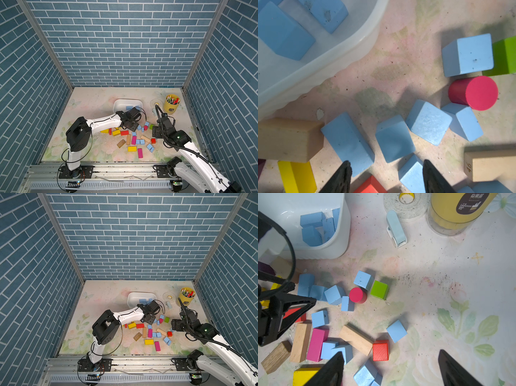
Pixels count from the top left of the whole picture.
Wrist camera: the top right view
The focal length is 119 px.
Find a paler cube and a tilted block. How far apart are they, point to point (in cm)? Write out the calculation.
Paler cube: at (428, 123), depth ≈ 10.9 cm
Tilted block: at (393, 138), depth ≈ 11.2 cm
Difference across the image ≈ 3.4 cm
Depth difference = 11.2 - 10.9 = 0.3 cm
Distance = √(difference across the image² + depth difference²) = √(3.4² + 0.3²) = 3.4 cm
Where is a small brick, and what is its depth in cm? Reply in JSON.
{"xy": [463, 122], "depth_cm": 10.8}
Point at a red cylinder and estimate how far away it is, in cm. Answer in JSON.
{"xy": [476, 92], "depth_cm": 10.6}
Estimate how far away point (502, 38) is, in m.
0.13
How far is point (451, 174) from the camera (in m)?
0.14
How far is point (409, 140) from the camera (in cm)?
11.1
